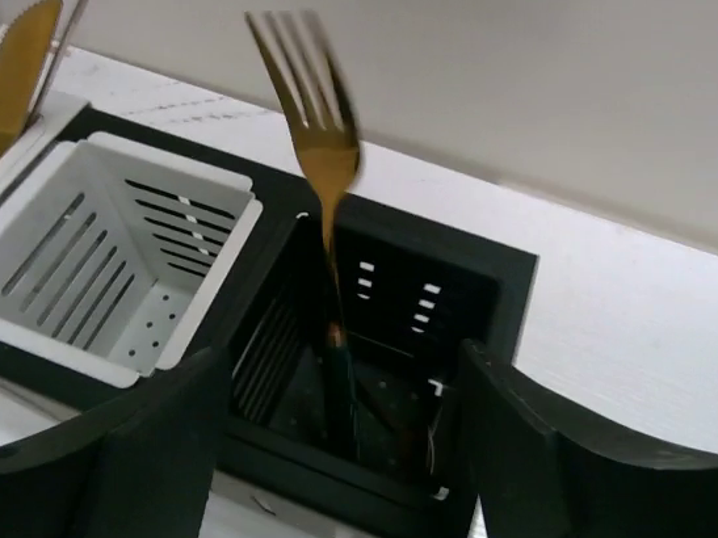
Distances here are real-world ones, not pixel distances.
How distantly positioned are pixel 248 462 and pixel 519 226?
0.26 metres

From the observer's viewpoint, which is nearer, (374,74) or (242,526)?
(242,526)

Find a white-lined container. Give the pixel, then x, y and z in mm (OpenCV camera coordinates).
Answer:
(110,238), at (-113, -14, 237)

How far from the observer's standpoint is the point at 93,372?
15.0 centimetres

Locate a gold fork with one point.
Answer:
(309, 95)

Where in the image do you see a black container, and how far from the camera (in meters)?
(491,260), 0.178 meters

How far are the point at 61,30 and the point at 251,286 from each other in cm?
37.2

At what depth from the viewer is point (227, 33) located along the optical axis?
14.07 inches

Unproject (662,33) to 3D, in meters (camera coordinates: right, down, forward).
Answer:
(0.149, -0.116, 0.255)

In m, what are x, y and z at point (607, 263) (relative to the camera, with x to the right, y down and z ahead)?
(0.163, -0.004, 0.338)

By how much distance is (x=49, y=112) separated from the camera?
20.7cm

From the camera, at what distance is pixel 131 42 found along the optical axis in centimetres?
39.9

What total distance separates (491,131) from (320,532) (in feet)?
0.86

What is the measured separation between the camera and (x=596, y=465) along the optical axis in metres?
0.06

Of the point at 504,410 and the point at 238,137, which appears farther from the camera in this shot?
the point at 238,137

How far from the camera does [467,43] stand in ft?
0.98

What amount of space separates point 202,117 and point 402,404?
263mm

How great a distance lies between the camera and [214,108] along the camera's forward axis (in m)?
0.40

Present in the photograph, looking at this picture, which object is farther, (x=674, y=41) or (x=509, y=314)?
(x=674, y=41)

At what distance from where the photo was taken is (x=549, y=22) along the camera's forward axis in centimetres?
27.2
